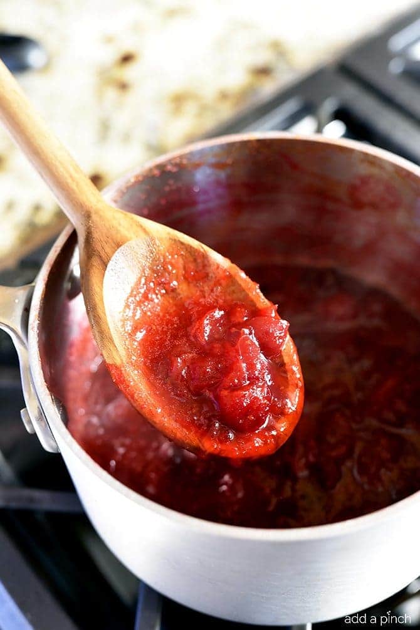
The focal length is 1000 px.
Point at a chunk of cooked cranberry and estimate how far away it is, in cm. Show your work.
Pixel: (245, 405)
Opposite edges: (221, 413), (271, 397)
Size in the image = √((271 − 221)² + (413 − 397)²) = 52 px
True size ≈ 1.8 cm
Depth = focal length × true size / size in the image = 1000 × 1.8 / 52 = 34.6 cm
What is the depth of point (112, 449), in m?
0.396
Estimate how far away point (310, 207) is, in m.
0.429
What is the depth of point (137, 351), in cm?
35.6
